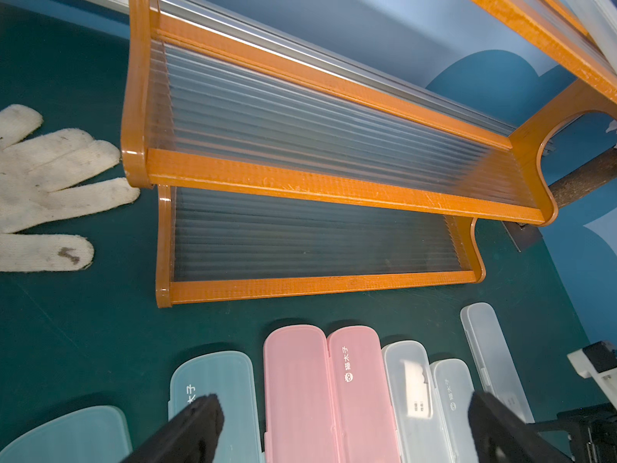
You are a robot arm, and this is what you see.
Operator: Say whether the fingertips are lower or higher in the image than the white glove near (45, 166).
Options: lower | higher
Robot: lower
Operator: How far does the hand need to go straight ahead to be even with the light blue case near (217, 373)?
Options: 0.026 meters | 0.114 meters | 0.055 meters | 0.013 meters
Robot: 0.114 meters
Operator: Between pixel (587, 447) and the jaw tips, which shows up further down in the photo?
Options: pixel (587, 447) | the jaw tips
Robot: pixel (587, 447)
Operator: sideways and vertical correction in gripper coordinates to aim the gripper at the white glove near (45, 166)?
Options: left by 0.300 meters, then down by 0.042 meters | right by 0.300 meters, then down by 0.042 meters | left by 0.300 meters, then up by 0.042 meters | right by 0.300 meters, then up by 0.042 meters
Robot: left by 0.300 meters, then up by 0.042 meters
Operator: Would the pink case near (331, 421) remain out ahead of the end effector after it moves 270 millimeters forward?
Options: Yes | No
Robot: No
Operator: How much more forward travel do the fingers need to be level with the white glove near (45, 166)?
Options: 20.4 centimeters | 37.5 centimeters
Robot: 20.4 centimeters
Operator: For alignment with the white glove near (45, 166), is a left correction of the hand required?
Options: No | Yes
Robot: Yes
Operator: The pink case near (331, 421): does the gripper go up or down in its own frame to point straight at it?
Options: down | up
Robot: down
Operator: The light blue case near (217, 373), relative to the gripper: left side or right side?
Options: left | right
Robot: left
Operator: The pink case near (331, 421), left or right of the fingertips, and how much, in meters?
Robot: Left by 0.016 meters
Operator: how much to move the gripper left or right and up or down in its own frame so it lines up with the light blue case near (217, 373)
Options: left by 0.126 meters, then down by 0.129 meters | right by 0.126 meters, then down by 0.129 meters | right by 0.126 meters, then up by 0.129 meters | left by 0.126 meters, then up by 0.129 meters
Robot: left by 0.126 meters, then down by 0.129 meters
